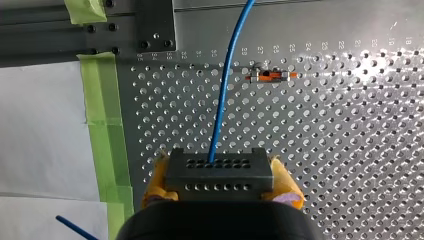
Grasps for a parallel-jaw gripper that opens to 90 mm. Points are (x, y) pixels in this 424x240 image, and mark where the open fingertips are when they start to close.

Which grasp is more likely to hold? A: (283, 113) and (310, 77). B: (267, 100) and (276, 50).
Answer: B

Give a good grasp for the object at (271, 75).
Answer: [[267, 57], [269, 95]]

